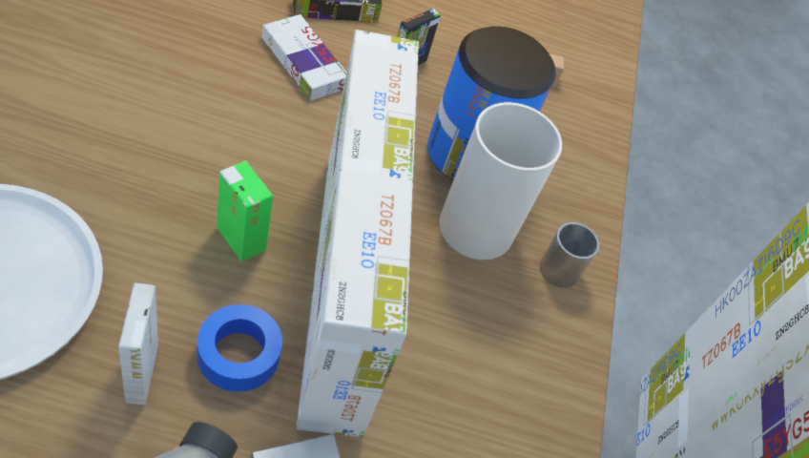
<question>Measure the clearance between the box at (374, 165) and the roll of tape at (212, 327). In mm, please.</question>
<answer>17 millimeters</answer>
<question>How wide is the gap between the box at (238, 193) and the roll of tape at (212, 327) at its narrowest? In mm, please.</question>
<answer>46 millimeters</answer>
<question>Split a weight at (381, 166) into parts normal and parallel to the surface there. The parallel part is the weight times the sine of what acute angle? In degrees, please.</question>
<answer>0°</answer>
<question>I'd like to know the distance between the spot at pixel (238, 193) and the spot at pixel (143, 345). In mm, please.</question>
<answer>124 millimeters</answer>
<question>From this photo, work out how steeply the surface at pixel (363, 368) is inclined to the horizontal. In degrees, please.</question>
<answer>90°</answer>
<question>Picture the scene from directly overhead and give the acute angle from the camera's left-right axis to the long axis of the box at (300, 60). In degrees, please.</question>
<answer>55°</answer>
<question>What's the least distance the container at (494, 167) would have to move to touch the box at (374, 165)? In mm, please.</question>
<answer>47 millimeters</answer>
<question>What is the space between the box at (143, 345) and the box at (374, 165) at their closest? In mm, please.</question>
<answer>94 millimeters</answer>
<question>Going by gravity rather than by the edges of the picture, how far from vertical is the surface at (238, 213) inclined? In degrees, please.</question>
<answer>0°</answer>
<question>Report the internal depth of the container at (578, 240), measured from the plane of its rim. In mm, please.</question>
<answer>32 millimeters</answer>
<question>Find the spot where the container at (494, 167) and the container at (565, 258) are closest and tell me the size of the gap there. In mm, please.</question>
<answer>25 millimeters</answer>
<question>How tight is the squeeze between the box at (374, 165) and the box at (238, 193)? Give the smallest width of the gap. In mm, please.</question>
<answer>37 millimeters</answer>
